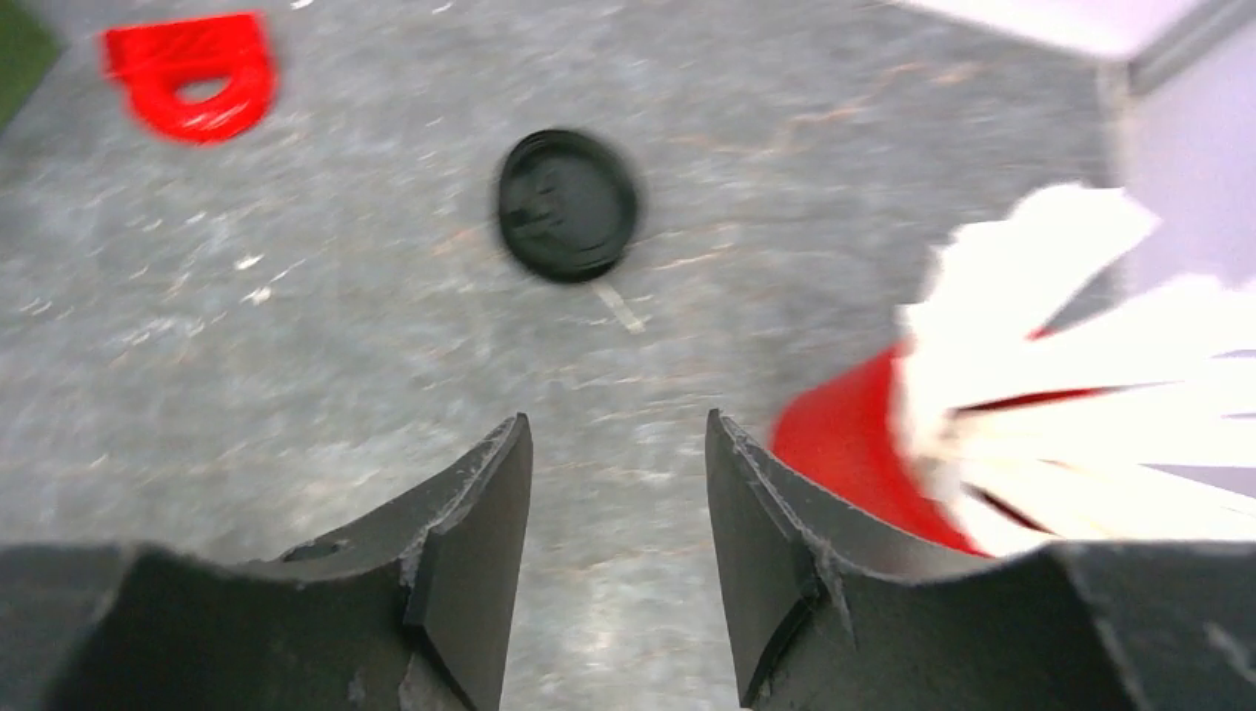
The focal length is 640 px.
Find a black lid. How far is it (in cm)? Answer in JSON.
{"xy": [569, 203], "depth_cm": 40.5}
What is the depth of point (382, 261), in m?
0.419
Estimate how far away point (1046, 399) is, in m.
0.299
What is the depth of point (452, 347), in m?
0.410
